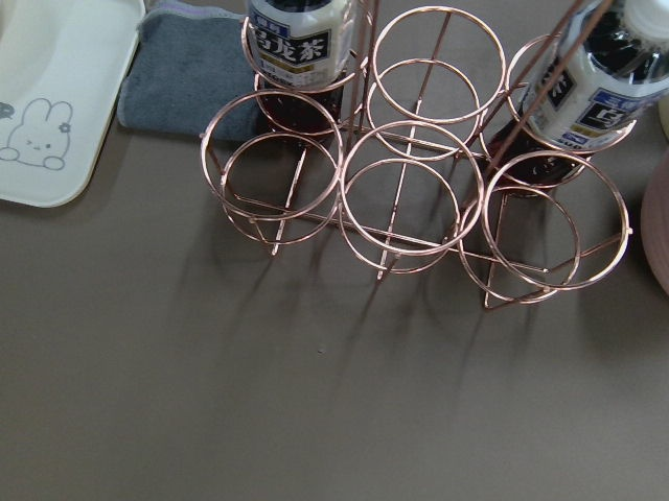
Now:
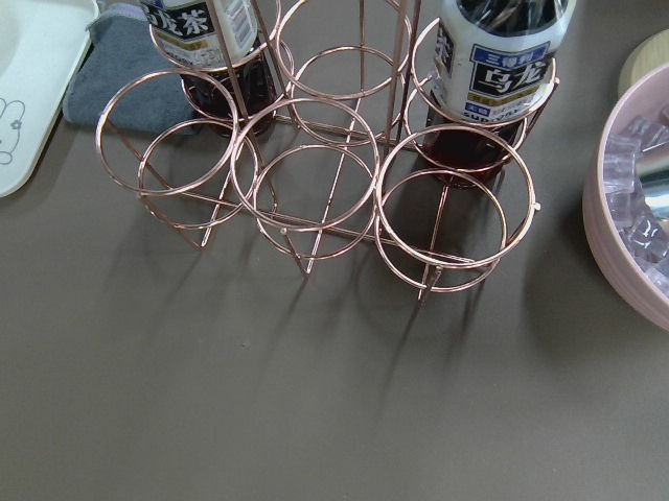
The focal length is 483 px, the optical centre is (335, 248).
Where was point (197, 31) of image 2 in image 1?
[309, 57]
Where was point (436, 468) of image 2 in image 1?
[507, 460]
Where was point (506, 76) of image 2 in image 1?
[619, 115]
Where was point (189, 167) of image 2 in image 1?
[252, 174]
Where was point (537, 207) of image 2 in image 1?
[630, 231]
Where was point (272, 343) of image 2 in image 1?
[348, 349]
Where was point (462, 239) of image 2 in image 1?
[521, 245]
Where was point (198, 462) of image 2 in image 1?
[285, 465]
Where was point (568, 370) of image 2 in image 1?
[620, 367]
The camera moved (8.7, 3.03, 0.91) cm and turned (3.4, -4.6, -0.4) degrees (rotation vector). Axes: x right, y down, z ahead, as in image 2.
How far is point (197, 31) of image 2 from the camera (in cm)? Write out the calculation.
Same point in image 1: (309, 57)
Lens distortion: small
Without the rotation = (309, 57) rotated by (-3.4, 4.6, 0.4) degrees = (349, 90)
Disparity in x = 349 - 197 = 152 px
Pixels from centre = 349 - 335 = 14 px
Depth = (focal length * move right - pixels from centre * move ahead) / disparity = (483 * 8.7 - 14 * 0.91) / 152 = (4202.1 - 12.74) / 152 = 4189.36 / 152 = 27.6 cm
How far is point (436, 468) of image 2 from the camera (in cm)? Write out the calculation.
Same point in image 1: (507, 460)
Lens distortion: small
Without the rotation = (507, 460) rotated by (-3.4, 4.6, 0.4) degrees = (556, 504)
Disparity in x = 556 - 436 = 120 px
Pixels from centre = 556 - 335 = 221 px
Depth = (focal length * move right - pixels from centre * move ahead) / disparity = (483 * 8.7 - 221 * 0.91) / 120 = (4202.1 - 201.11) / 120 = 4000.99 / 120 = 33.3 cm
